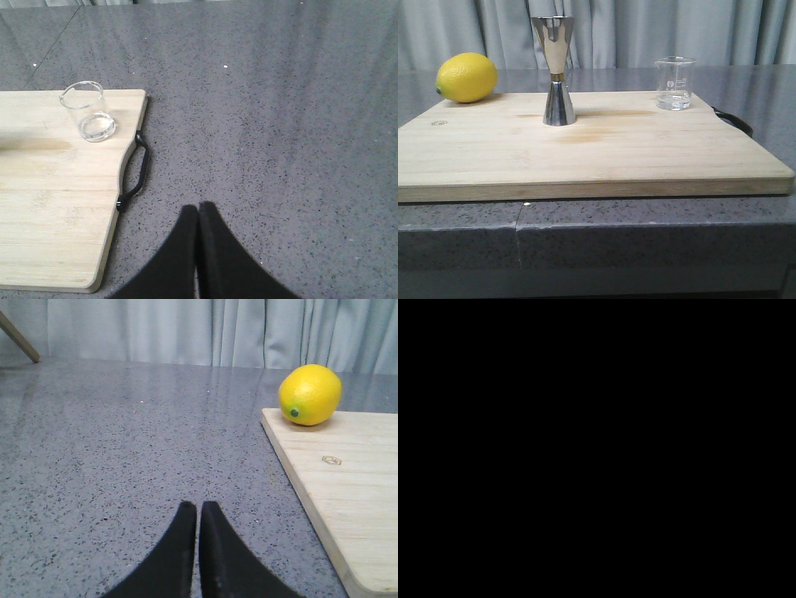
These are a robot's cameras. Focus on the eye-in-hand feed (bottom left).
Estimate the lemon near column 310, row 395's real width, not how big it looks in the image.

0.067 metres.

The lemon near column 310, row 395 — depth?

0.326 metres.

